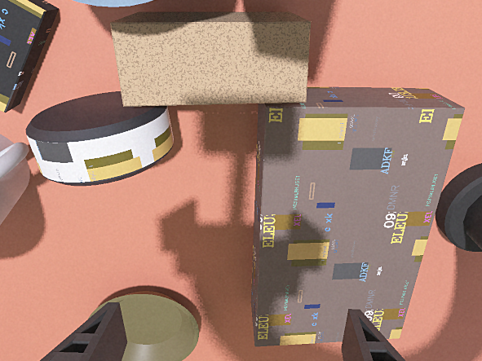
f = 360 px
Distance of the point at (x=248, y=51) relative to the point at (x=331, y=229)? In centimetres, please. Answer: 15.4cm
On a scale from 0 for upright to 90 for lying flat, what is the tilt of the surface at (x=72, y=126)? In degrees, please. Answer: 0°
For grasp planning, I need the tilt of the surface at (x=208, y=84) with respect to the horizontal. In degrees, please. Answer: 0°
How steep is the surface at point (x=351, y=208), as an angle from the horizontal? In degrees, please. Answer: 0°
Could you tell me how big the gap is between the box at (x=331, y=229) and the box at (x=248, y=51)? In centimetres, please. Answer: 0.8cm
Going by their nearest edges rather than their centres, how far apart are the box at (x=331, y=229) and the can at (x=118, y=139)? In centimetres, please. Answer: 6.1cm
